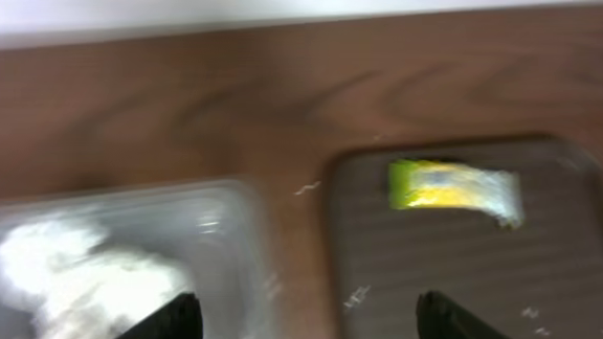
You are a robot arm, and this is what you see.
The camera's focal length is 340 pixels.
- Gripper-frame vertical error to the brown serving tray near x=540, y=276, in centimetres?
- It's 14.6 centimetres down.
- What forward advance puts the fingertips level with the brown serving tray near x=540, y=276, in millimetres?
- 184 millimetres more.
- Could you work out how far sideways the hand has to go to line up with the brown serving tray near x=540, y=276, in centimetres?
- It comes to 22.5 centimetres to the right.
